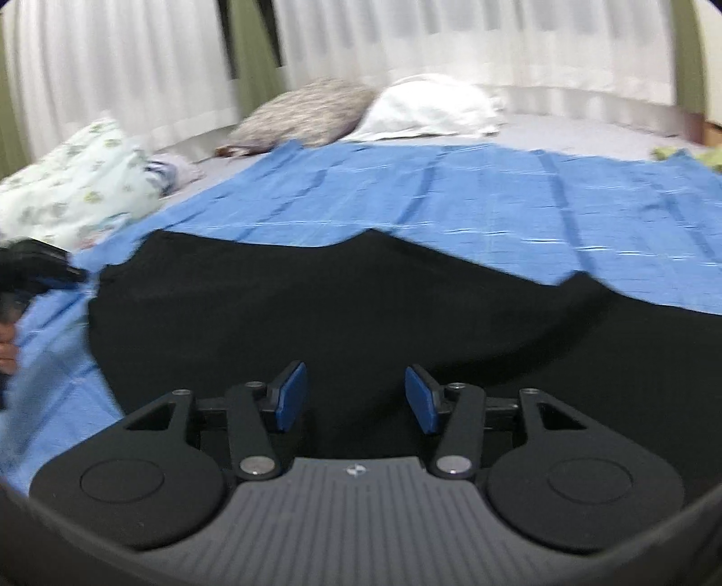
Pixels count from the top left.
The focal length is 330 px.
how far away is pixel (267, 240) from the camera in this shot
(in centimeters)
The depth is 41.3cm.

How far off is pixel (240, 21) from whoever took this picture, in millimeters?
I'd say 1314mm.

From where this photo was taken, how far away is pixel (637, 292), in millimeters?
The camera is 215mm from pixel (637, 292).

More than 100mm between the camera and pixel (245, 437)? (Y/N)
N

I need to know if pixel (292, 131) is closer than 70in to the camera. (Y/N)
Y

